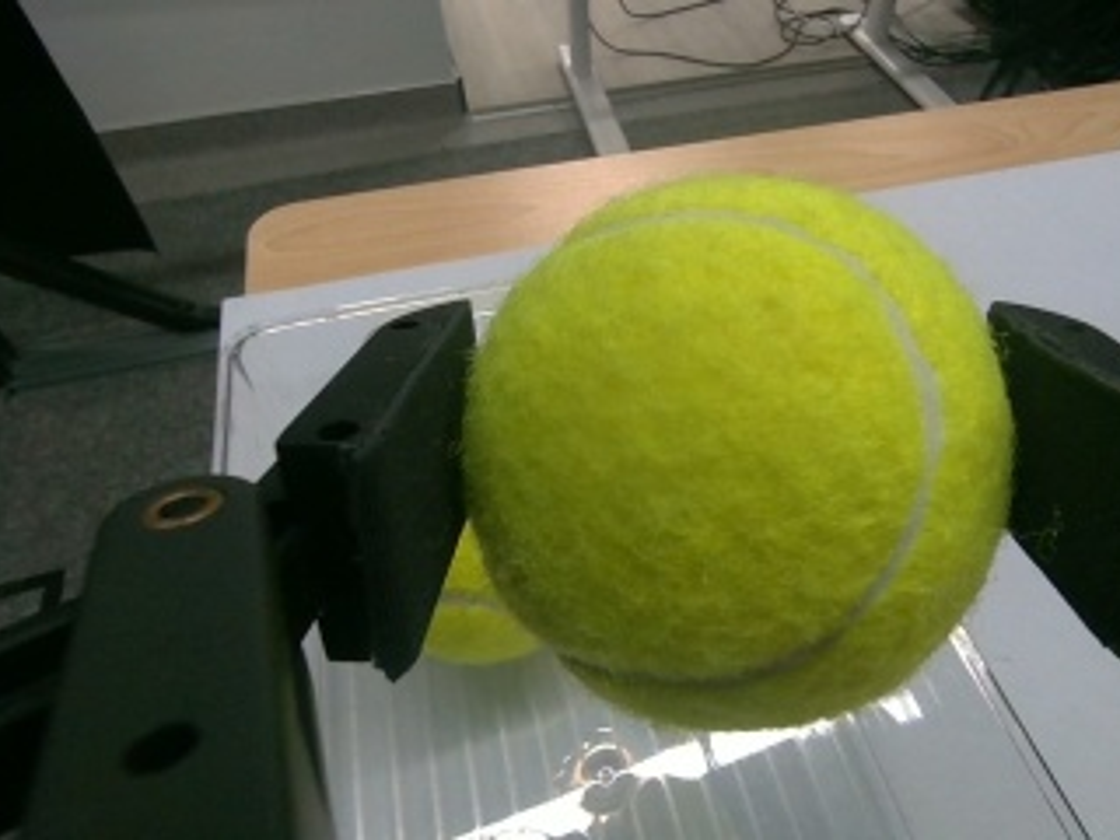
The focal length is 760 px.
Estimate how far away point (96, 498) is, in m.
1.03
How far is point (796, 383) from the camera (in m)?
0.08
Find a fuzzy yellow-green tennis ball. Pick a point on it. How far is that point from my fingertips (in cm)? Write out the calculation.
Where the fingertips would meet: at (712, 387), depth ≈ 10.8 cm
Fuzzy yellow-green tennis ball: at (736, 428), depth ≈ 7.9 cm
Ahead = object depth - fingertip depth = 7.9 - 10.8 = -2.9 cm
Right of the fingertips ≈ 0.1 cm
Down from the fingertips ≈ 0.6 cm
Total distance = √(ahead² + right² + down²) = √((-2.9)² + 0.1² + 0.6²) = 3.0 cm
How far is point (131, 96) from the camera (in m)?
1.50
